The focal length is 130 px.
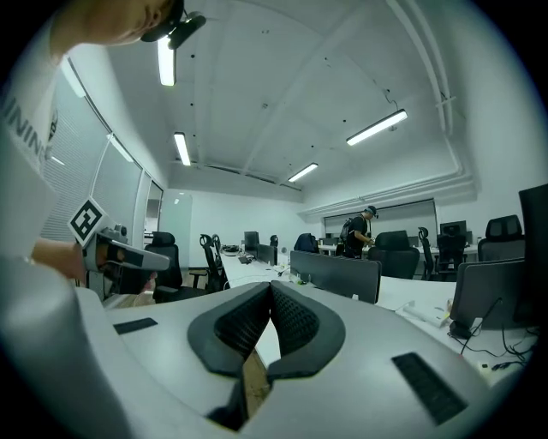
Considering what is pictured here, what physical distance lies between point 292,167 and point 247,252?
322.4 cm

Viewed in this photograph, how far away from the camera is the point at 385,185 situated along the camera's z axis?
2.467 m

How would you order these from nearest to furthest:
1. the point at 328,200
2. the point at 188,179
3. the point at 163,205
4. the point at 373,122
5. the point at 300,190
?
the point at 373,122 < the point at 163,205 < the point at 188,179 < the point at 328,200 < the point at 300,190

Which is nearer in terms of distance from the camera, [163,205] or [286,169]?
[163,205]

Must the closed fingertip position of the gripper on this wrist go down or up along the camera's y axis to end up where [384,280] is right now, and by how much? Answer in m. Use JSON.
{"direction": "down", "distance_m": 0.471}

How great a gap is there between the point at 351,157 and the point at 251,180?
11.052 feet

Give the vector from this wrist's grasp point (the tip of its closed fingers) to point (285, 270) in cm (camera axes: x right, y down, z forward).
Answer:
(13.9, 48.7, 114.9)

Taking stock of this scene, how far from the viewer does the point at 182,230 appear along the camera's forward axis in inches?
130.59

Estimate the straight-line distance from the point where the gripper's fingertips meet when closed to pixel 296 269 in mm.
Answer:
1115

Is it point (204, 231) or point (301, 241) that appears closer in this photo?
point (301, 241)

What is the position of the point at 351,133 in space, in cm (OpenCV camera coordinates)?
(183.2, -194.9, 242.6)

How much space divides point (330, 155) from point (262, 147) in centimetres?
190.9

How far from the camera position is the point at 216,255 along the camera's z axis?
9.611ft

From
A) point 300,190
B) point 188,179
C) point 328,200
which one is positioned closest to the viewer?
point 188,179

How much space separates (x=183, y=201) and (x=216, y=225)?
1.221 metres

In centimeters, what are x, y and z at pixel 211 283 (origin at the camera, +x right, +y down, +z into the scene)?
(-75.7, 82.6, 143.3)

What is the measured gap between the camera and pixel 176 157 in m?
3.404

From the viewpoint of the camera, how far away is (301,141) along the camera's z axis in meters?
2.999

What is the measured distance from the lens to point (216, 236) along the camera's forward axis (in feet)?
9.585

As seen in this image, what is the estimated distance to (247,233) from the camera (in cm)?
219.6

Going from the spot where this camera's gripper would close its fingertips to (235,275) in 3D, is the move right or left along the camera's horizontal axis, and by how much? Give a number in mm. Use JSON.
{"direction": "left", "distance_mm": 364}

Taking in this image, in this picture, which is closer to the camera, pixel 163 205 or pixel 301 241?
pixel 301 241

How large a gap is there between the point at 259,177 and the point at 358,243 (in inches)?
154.21

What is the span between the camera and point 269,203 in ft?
15.650

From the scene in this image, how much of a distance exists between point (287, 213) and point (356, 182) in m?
2.693

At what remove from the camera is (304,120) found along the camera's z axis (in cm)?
232.5

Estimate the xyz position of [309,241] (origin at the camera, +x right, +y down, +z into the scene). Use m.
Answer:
(0.604, 0.393, 2.053)
